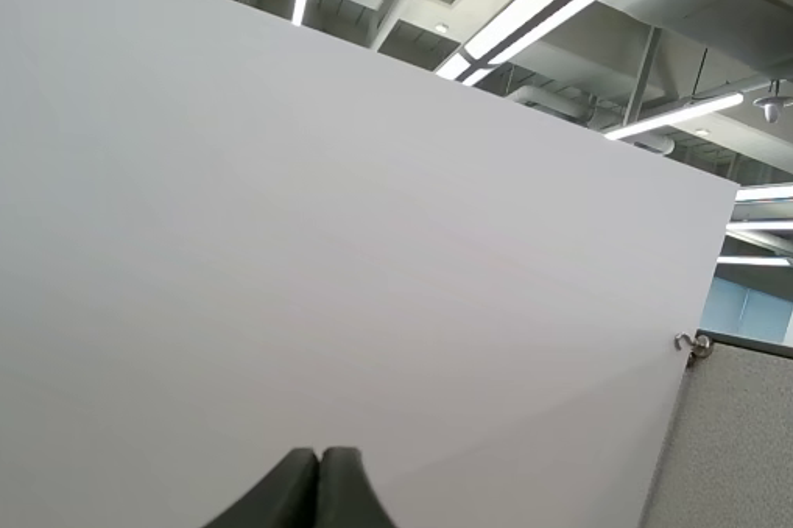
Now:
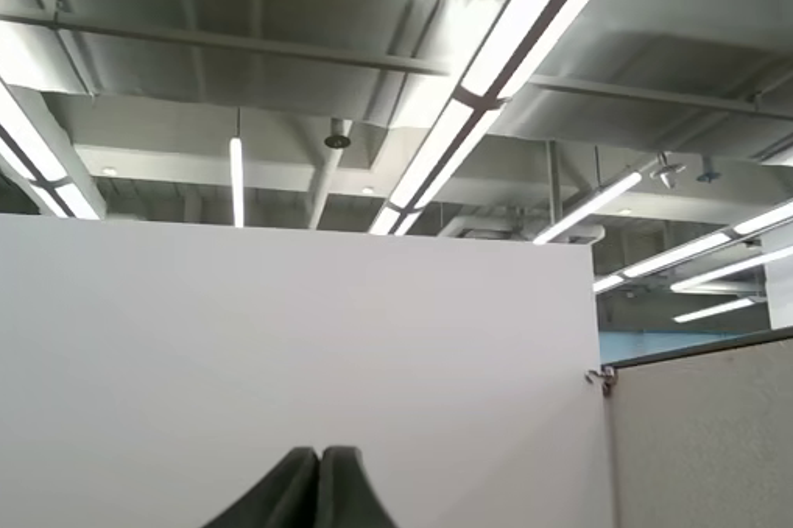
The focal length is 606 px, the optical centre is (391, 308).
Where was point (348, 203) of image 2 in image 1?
[414, 36]
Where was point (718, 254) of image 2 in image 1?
[778, 206]
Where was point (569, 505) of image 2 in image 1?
[604, 476]
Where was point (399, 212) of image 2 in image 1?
[470, 63]
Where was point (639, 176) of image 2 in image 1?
[741, 99]
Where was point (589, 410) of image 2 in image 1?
[664, 380]
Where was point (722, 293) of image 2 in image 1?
[761, 245]
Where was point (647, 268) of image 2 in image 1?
hidden
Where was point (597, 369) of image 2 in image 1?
[691, 335]
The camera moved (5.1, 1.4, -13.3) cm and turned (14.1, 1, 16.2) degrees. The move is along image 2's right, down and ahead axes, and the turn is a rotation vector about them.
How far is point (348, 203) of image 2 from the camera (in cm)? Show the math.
Same point in image 1: (414, 36)
Lens distortion: small
With the camera's turn undone = (414, 36) rotated by (-14.1, -1, -16.2) degrees = (351, 204)
Parallax in x = 351 - 348 = 3 px, too small to triangulate
Depth: about 499.3 cm
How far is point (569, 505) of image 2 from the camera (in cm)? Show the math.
Same point in image 1: (604, 476)
Lens distortion: small
With the camera's turn undone = (604, 476) rotated by (-14.1, -1, -16.2) degrees = (675, 574)
Parallax in x = 675 - 569 = 106 px
Pixels from centre = 675 - 391 = 284 px
Depth = (focal length * move right - pixels from centre * move ahead) / parallax = (606 * 5.1 - 284 * (-13.3)) / 106 = (3090.6 - (-3777.2)) / 106 = 6867.8 / 106 = 64.8 cm
